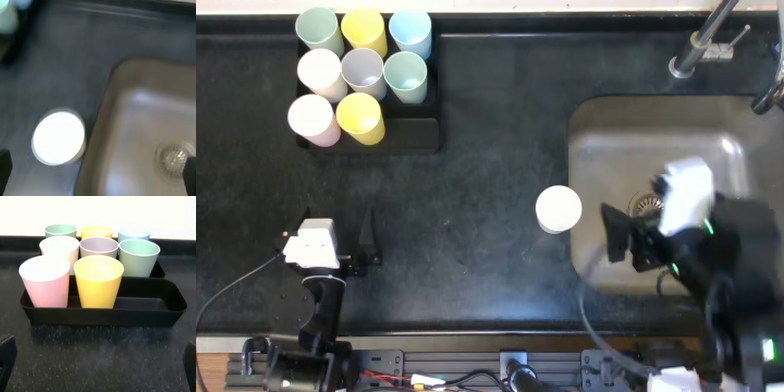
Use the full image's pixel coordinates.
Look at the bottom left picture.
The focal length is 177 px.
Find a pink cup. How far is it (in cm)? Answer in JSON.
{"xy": [46, 282], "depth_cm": 23.9}
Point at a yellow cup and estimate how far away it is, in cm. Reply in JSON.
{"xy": [97, 281], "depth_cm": 23.8}
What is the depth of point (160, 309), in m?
0.316
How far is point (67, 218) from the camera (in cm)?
44.2
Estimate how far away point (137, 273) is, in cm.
32.7
